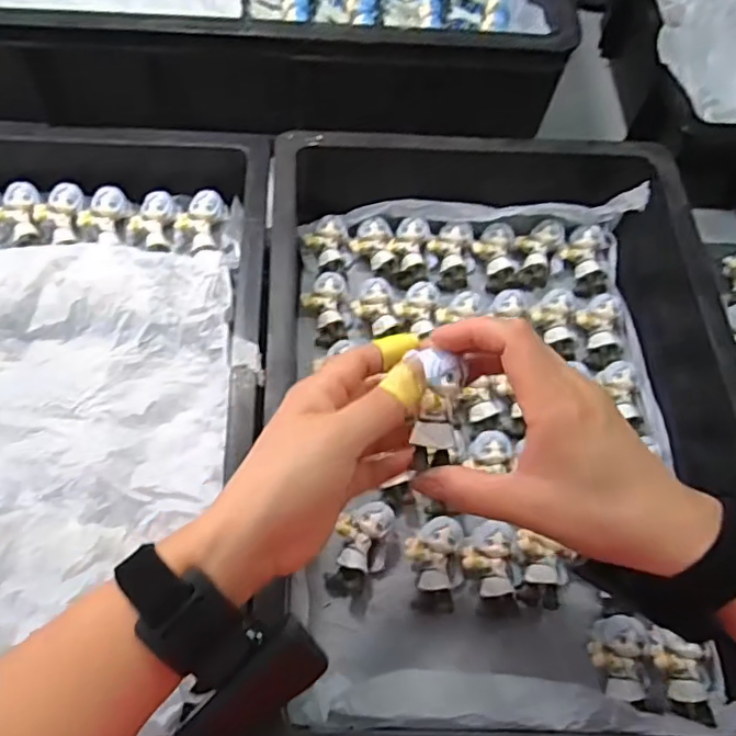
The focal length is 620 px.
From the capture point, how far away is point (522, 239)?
1.861 ft

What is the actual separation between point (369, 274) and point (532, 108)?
21.2cm

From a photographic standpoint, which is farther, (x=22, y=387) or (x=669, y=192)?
(x=669, y=192)

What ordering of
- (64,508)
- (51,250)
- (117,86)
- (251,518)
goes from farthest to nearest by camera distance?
(117,86), (51,250), (64,508), (251,518)

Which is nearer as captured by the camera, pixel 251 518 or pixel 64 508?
pixel 251 518

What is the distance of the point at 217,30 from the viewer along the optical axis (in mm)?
517

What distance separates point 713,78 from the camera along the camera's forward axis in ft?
2.116

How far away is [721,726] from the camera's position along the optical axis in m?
0.354

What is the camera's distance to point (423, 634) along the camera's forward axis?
1.281 feet

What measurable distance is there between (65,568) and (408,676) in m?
0.220

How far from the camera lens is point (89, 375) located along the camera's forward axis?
40.4 cm

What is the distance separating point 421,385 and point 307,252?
27.9cm

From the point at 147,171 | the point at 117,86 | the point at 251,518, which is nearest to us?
the point at 251,518

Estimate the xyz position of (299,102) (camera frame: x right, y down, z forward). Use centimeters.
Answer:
(-6.7, -23.2, 58.2)

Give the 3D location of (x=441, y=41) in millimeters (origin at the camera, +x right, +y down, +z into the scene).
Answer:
(53, -263, 557)

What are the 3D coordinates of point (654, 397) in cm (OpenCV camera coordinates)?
(20.7, 2.6, 48.8)

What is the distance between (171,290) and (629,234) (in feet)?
1.239

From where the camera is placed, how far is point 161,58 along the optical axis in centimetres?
52.4

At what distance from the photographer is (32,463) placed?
37.1 centimetres

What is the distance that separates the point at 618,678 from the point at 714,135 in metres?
0.441

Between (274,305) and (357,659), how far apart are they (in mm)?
237

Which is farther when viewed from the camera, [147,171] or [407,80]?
[407,80]

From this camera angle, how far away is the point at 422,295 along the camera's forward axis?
1.680 ft
